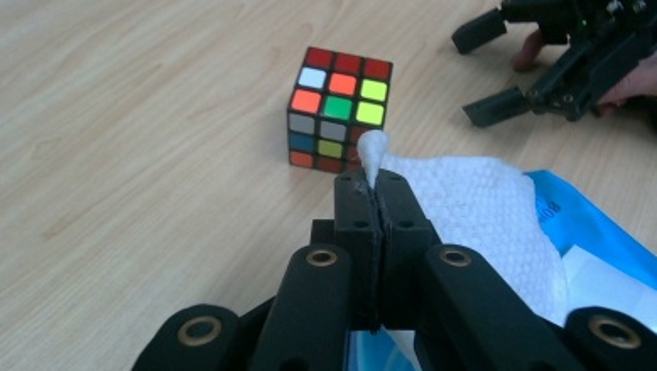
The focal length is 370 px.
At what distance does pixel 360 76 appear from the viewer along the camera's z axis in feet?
0.730

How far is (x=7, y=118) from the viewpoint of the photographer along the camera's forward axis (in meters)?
0.261

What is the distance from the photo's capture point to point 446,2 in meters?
0.356

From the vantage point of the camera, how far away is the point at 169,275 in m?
0.214

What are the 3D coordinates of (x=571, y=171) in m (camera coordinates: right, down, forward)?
(0.180, -0.011, 0.268)

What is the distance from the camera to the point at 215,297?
21.0cm

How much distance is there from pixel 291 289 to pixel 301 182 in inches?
7.37

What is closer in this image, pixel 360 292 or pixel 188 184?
pixel 360 292

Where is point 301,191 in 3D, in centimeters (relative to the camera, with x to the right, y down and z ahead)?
(-1.8, 0.4, 24.6)

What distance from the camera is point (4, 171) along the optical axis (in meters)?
0.241

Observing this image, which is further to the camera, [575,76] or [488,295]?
[575,76]

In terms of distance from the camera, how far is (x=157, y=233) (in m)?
0.226

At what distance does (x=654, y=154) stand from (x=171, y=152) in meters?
0.363

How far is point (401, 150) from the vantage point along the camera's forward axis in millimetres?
267

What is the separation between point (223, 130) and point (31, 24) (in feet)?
0.663

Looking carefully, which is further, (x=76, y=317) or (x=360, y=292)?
(x=76, y=317)

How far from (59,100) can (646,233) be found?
0.426 metres

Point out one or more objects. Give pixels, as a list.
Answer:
- white textured wipe [480,213]
